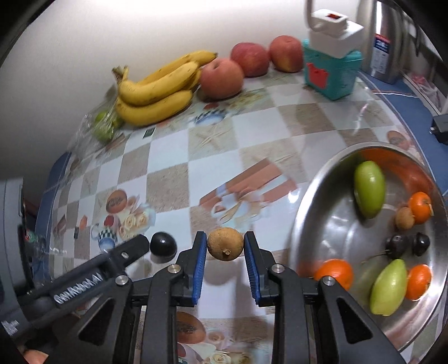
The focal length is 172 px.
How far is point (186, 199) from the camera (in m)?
0.197
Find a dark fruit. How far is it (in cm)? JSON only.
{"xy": [163, 244], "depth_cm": 16.1}
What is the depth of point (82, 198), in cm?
26.6
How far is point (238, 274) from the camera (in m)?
0.150
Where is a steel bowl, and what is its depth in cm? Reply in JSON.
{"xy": [316, 196], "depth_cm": 12.9}
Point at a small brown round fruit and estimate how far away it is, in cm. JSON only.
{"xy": [224, 243], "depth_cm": 11.4}
